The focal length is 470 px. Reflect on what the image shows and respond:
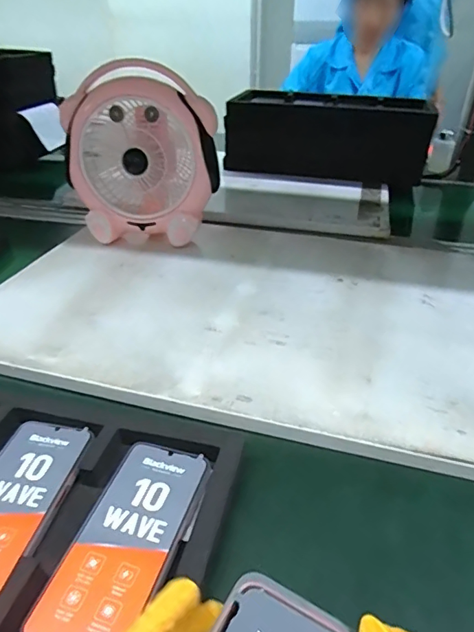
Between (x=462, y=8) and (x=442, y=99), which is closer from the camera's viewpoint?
(x=462, y=8)

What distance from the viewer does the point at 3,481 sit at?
0.414m

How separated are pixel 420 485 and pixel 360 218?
61.6 centimetres

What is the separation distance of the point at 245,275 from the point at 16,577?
1.606 feet

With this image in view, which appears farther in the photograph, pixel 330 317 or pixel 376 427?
pixel 330 317

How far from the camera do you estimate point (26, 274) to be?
749 millimetres

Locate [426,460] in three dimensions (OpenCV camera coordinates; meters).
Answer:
(0.174, 0.133, 0.432)

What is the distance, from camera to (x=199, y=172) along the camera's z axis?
76.1 centimetres

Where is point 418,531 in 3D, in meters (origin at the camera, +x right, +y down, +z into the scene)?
(0.153, 0.181, 0.394)

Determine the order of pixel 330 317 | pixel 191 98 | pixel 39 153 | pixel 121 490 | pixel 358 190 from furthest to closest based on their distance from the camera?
pixel 39 153 → pixel 358 190 → pixel 191 98 → pixel 330 317 → pixel 121 490

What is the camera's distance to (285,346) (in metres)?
0.571

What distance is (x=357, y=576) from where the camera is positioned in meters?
0.368

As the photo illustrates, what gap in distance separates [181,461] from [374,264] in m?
0.477

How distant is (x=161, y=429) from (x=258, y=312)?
232 mm

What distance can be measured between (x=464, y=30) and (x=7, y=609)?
7.027 feet

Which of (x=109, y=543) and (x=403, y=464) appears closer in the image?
(x=109, y=543)

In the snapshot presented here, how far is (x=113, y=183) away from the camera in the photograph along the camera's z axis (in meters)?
0.866

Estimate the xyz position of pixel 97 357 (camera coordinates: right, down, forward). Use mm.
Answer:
(-166, 50, 558)

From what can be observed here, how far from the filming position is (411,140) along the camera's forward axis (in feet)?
3.519

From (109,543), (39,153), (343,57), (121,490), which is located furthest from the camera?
(343,57)

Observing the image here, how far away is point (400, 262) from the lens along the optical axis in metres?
0.760

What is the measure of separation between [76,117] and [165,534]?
0.638 meters

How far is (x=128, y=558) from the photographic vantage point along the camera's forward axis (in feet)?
1.172
